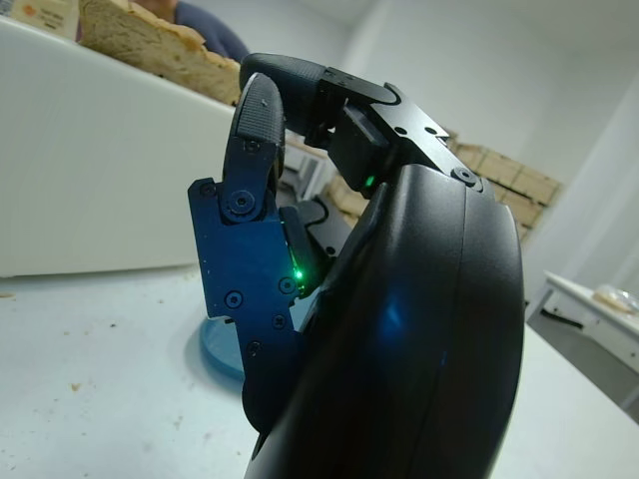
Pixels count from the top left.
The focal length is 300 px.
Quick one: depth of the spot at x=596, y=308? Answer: Looks like 1.55 m.
